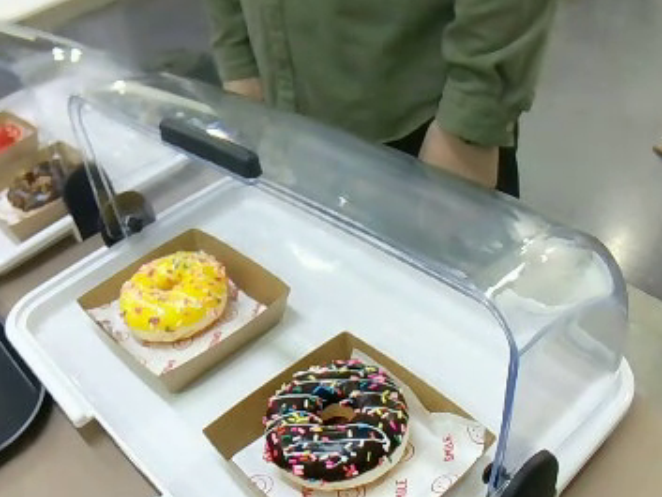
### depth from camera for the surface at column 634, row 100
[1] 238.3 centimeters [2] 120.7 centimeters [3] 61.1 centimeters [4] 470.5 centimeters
1

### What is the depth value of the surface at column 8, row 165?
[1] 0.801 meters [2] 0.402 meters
1

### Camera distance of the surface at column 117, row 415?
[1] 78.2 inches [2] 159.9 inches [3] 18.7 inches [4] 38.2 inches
3

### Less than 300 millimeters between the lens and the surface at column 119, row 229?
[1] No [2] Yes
1

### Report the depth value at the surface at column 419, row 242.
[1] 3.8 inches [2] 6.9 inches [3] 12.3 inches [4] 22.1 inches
3

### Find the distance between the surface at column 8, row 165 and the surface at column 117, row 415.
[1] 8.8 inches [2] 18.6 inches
2

